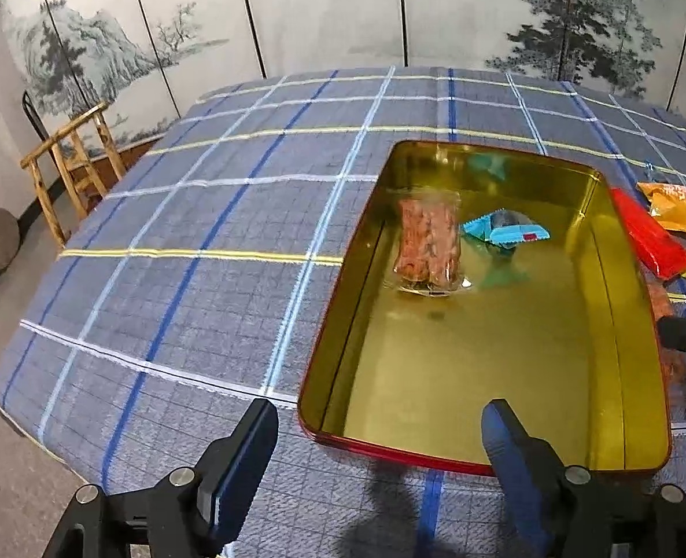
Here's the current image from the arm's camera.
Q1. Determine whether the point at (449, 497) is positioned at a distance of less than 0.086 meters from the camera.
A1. No.

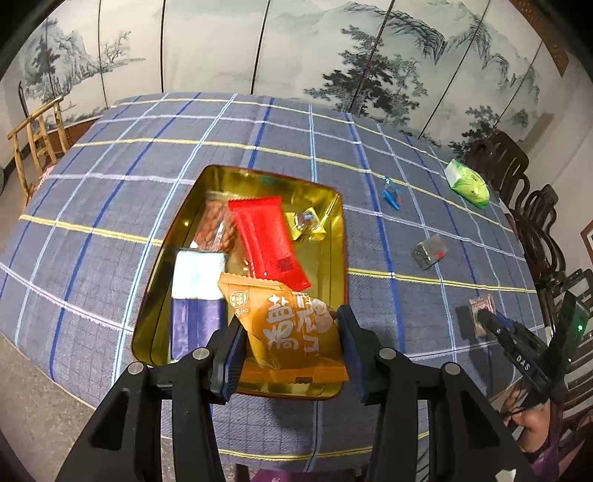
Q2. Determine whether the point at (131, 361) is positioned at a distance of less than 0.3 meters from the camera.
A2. Yes.

